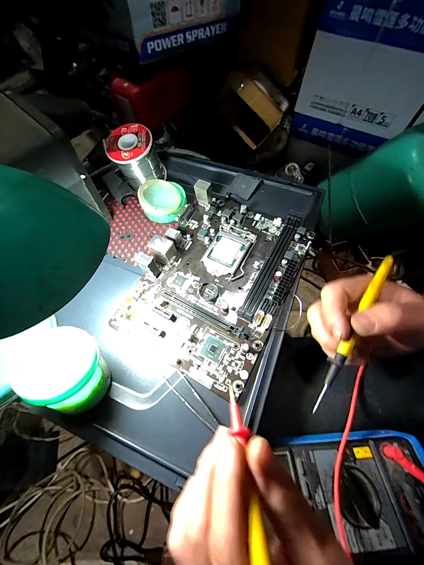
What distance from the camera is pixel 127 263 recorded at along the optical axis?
306 mm

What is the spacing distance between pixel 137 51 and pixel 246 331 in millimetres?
594

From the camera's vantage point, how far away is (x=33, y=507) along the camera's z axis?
1.839 ft

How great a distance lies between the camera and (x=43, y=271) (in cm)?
12.2

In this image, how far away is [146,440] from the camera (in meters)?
0.22

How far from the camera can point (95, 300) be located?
283mm

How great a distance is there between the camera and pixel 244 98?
0.61 metres

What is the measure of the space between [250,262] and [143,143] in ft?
0.67

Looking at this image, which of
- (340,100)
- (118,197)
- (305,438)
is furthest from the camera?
(340,100)

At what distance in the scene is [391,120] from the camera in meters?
0.54

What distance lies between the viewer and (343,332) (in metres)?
0.18

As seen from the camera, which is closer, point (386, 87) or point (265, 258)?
point (265, 258)

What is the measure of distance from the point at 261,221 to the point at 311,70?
1.658ft

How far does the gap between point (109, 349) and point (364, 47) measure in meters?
0.71

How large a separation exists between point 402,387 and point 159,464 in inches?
10.79

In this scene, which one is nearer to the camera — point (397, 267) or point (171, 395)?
point (171, 395)

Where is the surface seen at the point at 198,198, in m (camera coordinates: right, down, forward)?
(-0.020, -0.122, 0.331)

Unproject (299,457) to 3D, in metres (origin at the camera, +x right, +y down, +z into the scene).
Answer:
(0.085, 0.169, 0.222)

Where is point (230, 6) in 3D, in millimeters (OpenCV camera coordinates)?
(39, -586, 486)

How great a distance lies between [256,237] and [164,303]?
143 millimetres

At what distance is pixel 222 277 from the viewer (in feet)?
0.92

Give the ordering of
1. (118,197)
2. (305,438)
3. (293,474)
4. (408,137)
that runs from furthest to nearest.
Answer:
1. (408,137)
2. (118,197)
3. (305,438)
4. (293,474)

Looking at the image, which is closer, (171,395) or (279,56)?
(171,395)
